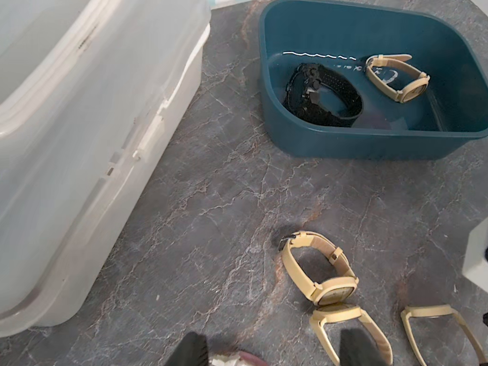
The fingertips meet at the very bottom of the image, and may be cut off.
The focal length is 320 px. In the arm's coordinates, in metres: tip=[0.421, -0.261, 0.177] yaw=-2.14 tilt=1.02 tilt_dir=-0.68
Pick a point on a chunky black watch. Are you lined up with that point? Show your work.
Chunky black watch: at (313, 77)
Where the gripper would land if lowered vertically: (234, 363)
Error right in the picture: about 0.065 m
Error up in the picture: about 0.238 m
Picture right, in the arm's axes = (cos(yaw), sin(yaw)) = (cos(-2.14), sin(-2.14)) = (-0.539, -0.842)
Picture up, in the arm's axes = (-sin(yaw), cos(yaw)) = (0.842, -0.539)
Move = error right * picture right + error up * picture up = 0.065 * (-0.539, -0.842) + 0.238 * (0.842, -0.539) = (0.165, -0.183) m
Goal = tip + move = (0.421, -0.261) + (0.165, -0.183) = (0.586, -0.444) m
Distance to move = sqrt(0.165^2 + (-0.183)^2) = 0.246 m
Lined up (within 0.02 m)? 0.246 >= 0.02, so no
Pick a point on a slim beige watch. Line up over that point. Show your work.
Slim beige watch: at (332, 291)
Where the gripper would land if lowered vertically: (234, 363)
Error right in the picture: about 0.073 m
Error up in the picture: about 0.047 m
Picture right, in the arm's axes = (cos(yaw), sin(yaw)) = (cos(-2.14), sin(-2.14)) = (-0.539, -0.842)
Picture up, in the arm's axes = (-sin(yaw), cos(yaw)) = (0.842, -0.539)
Move = error right * picture right + error up * picture up = 0.073 * (-0.539, -0.842) + 0.047 * (0.842, -0.539) = (0.000, -0.087) m
Goal = tip + move = (0.421, -0.261) + (0.000, -0.087) = (0.421, -0.348) m
Distance to move = sqrt(0.000^2 + (-0.087)^2) = 0.087 m
Lined up to begin with (within 0.02 m)? 0.087 >= 0.02, so no
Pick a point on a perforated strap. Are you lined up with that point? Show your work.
Perforated strap: at (413, 89)
Where the gripper would land if lowered vertically: (234, 363)
Error right in the picture: about 0.192 m
Error up in the picture: about 0.260 m
Picture right, in the arm's axes = (cos(yaw), sin(yaw)) = (cos(-2.14), sin(-2.14)) = (-0.539, -0.842)
Picture up, in the arm's axes = (-sin(yaw), cos(yaw)) = (0.842, -0.539)
Move = error right * picture right + error up * picture up = 0.192 * (-0.539, -0.842) + 0.260 * (0.842, -0.539) = (0.115, -0.302) m
Goal = tip + move = (0.421, -0.261) + (0.115, -0.302) = (0.536, -0.563) m
Distance to move = sqrt(0.115^2 + (-0.302)^2) = 0.323 m
Lined up (within 0.02 m)? 0.323 >= 0.02, so no
